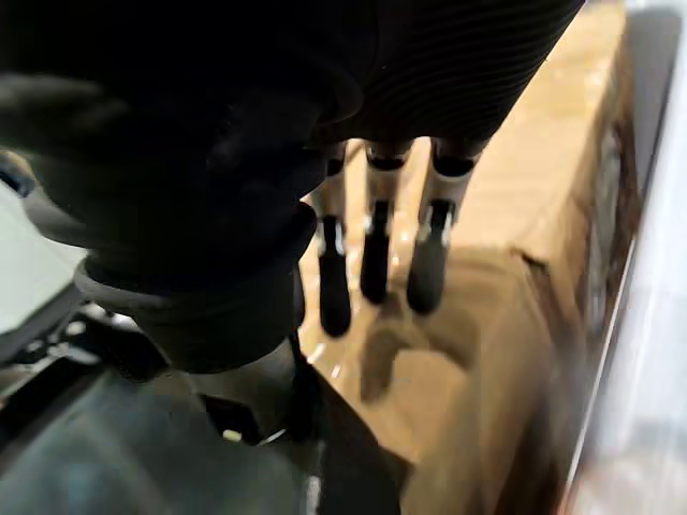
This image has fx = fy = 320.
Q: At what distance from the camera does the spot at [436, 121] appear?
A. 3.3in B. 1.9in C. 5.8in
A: A
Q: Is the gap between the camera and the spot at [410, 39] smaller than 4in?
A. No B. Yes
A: B
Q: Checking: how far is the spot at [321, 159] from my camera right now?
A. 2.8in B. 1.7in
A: A
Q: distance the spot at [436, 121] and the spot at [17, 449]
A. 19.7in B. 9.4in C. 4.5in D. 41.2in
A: B
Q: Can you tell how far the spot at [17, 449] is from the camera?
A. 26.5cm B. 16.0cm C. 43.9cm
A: B
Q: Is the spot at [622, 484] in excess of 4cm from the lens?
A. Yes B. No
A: A
